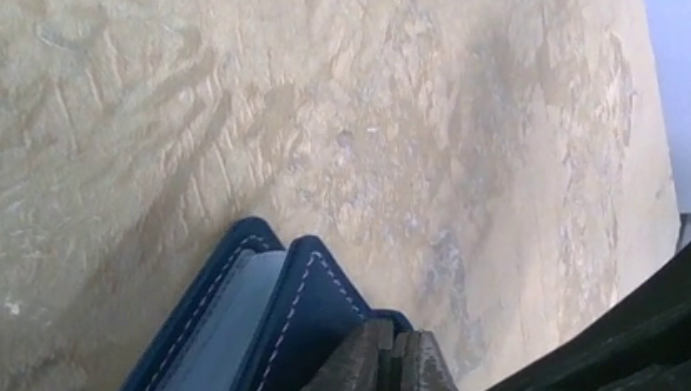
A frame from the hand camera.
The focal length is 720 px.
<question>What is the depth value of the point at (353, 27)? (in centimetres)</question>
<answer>roughly 20.2 cm</answer>
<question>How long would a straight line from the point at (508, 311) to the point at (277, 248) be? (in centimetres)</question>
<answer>roughly 14.7 cm</answer>
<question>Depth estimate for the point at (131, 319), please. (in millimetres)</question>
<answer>roughly 139 mm</answer>
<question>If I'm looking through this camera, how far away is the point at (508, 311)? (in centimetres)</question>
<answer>roughly 28.4 cm</answer>
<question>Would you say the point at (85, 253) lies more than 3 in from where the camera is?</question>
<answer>yes</answer>
